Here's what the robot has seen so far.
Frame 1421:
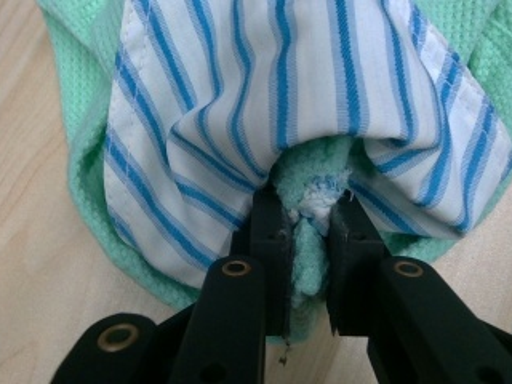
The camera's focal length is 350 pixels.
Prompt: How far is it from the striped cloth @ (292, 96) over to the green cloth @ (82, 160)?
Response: About 6.1 cm apart.

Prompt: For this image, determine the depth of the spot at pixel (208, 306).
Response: It's 6.0 cm away.

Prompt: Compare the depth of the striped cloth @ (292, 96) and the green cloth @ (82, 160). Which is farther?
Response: Farther: the green cloth

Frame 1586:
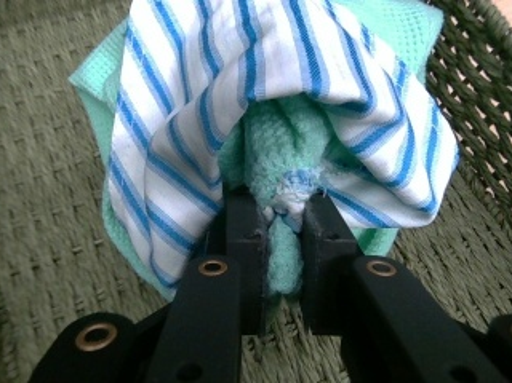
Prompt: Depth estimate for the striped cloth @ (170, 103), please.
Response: The depth is 9.7 cm.

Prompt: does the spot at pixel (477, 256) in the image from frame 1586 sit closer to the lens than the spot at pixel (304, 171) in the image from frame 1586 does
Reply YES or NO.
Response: NO.

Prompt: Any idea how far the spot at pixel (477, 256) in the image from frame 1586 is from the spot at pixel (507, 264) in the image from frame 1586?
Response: The distance is about 1.6 cm.

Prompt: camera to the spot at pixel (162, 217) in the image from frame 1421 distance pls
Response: Roughly 9.0 cm from the viewpoint.

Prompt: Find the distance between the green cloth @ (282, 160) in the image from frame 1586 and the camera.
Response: That's 9.1 cm.

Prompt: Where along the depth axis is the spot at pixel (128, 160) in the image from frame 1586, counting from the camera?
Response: Maybe 9.6 cm.

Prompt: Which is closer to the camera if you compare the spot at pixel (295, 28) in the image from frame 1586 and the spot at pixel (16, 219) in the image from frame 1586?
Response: The spot at pixel (295, 28) in the image from frame 1586, by the look of it.

